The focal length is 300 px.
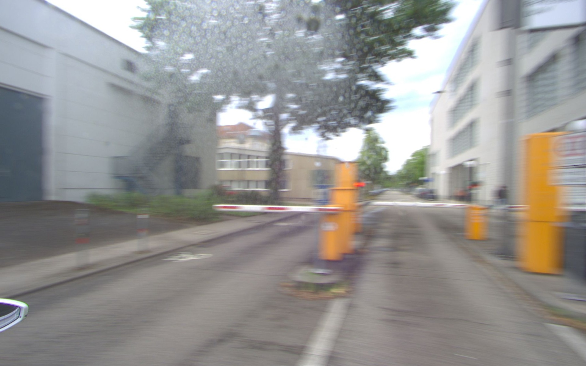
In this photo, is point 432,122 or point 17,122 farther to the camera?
point 432,122

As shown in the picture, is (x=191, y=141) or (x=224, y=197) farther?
(x=191, y=141)

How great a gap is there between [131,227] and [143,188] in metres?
5.96

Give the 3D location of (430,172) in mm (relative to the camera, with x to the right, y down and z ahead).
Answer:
(30537, -3425, 66626)

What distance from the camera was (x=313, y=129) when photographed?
77.1 ft

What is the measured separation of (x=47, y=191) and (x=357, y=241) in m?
13.1

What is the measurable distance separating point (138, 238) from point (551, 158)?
9.21 metres

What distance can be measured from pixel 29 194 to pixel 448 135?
4943cm

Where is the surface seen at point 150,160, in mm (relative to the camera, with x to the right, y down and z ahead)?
(-7539, -1428, 15767)

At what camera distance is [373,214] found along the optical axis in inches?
677

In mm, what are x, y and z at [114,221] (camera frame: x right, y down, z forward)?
(-5793, 1038, 9714)

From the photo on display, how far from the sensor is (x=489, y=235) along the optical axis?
9886 mm

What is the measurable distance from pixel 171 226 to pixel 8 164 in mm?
7121

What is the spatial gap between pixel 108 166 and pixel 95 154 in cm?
88

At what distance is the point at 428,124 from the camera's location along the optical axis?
71.7 meters

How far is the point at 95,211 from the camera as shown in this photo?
11000 millimetres

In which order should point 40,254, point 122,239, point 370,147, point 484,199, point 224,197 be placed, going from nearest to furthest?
1. point 40,254
2. point 122,239
3. point 224,197
4. point 484,199
5. point 370,147

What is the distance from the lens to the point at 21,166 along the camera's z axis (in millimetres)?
11769

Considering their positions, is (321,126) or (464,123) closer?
(321,126)

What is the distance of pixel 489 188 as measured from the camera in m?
26.8

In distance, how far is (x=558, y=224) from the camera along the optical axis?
189 inches

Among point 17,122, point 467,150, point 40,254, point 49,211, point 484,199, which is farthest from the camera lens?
point 467,150

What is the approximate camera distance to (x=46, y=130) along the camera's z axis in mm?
12585
